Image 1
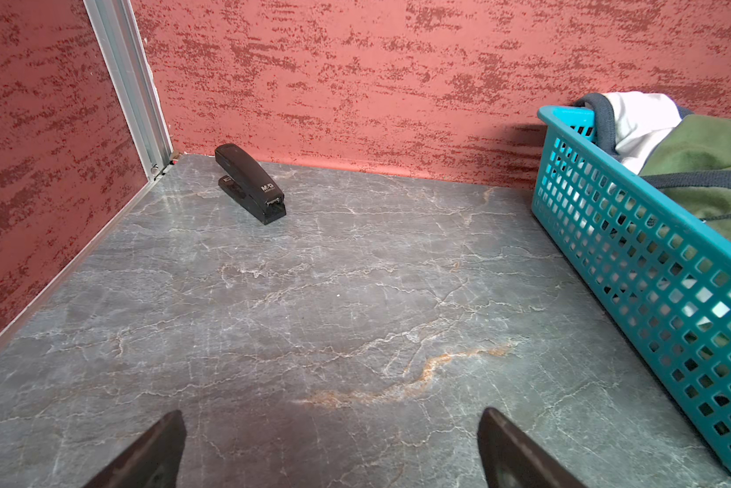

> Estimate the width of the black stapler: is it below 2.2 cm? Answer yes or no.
No
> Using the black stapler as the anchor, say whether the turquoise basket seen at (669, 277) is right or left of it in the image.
right
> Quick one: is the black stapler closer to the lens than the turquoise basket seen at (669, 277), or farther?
farther
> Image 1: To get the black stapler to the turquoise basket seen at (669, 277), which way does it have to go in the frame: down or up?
down
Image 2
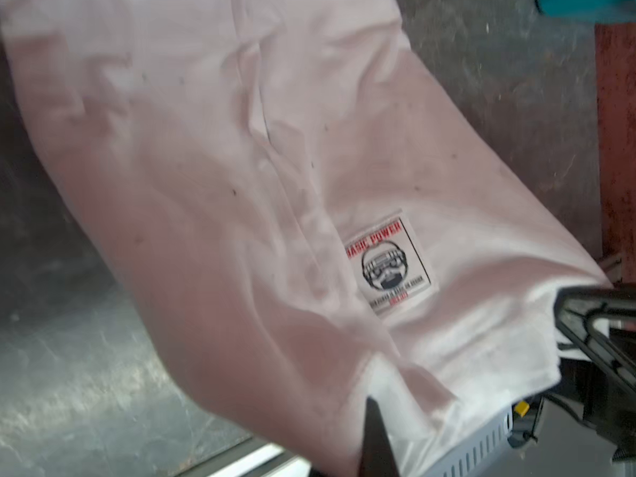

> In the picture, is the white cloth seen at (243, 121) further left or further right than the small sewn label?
left
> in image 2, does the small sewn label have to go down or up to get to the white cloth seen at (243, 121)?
up
